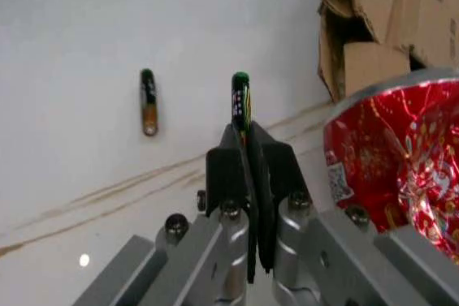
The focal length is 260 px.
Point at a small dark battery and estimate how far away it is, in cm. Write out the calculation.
Position in the image: (148, 88)
Opposite edges: (147, 69), (150, 135)
Size in pixels = √((150 − 147)² + (135 − 69)²) = 66 px
Actual size ≈ 4.1 cm
Distance from the camera = focal length × actual size / size in pixels = 260 × 4.1 / 66 = 16.2 cm
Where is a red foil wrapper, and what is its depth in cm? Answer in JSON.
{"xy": [400, 138], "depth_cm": 9.4}
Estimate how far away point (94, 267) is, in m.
0.125
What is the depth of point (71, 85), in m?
0.196
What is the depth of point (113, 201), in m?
0.142
